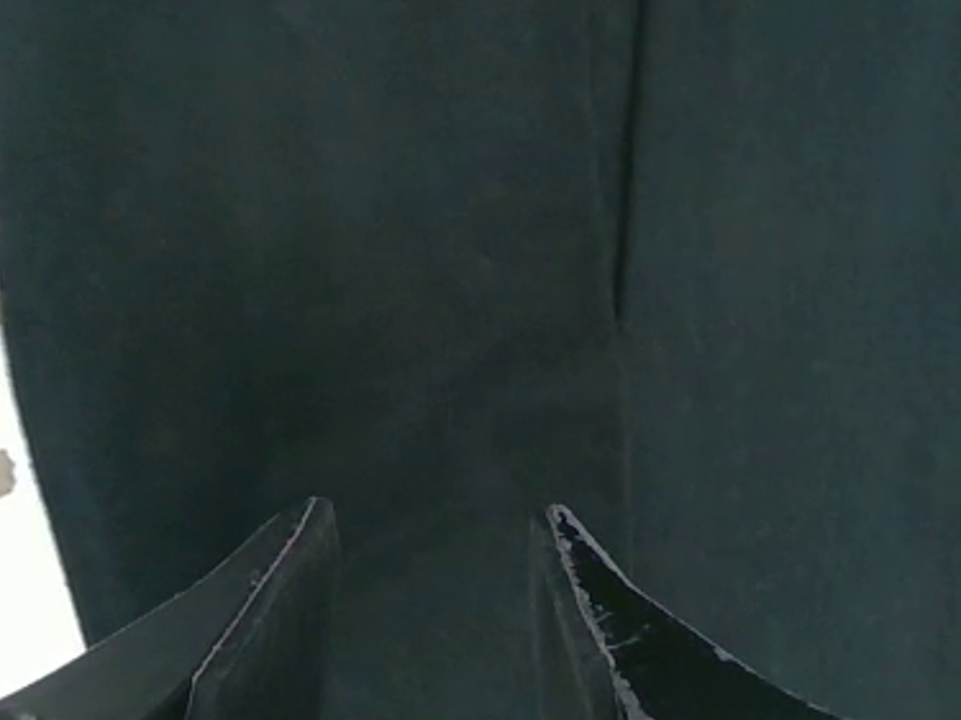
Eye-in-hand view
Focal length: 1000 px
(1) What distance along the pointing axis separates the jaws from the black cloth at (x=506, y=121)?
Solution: The black cloth at (x=506, y=121): 7.7 cm.
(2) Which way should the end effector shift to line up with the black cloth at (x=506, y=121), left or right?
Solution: Right, no doubt.
